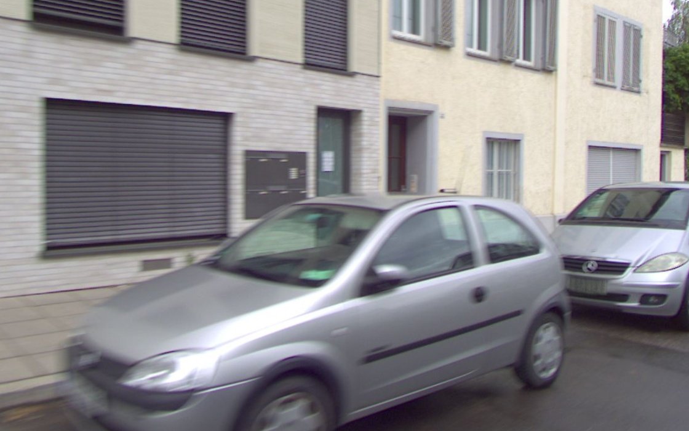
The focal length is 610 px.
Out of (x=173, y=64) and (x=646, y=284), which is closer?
(x=646, y=284)

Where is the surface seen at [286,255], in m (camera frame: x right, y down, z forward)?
(-0.46, 0.30, 4.83)

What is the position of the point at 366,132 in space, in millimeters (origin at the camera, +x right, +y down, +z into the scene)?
(342, -1294, 9882)

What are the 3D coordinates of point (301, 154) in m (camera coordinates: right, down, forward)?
(-0.63, -0.85, 8.92)

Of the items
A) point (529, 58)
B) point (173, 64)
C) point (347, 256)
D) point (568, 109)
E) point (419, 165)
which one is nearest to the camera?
point (347, 256)

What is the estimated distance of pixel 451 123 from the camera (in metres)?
11.8

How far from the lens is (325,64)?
9073 millimetres

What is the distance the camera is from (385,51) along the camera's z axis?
10368 mm

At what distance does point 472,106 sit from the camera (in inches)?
482

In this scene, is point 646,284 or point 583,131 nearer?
point 646,284

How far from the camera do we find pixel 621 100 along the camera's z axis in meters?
16.8

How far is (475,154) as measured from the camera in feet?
40.6

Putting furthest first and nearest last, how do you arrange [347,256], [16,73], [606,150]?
1. [606,150]
2. [16,73]
3. [347,256]

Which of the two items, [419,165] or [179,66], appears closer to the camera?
[179,66]

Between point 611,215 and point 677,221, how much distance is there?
0.79 meters

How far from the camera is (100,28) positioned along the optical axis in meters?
6.72

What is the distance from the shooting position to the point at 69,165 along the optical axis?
22.2 ft

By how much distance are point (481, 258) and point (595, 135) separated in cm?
1170

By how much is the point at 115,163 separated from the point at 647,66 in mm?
16001

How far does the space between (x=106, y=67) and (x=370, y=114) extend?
173 inches

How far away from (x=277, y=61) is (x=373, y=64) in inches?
79.1

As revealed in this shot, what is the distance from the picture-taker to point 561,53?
1442 centimetres

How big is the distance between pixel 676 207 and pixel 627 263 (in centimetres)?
142
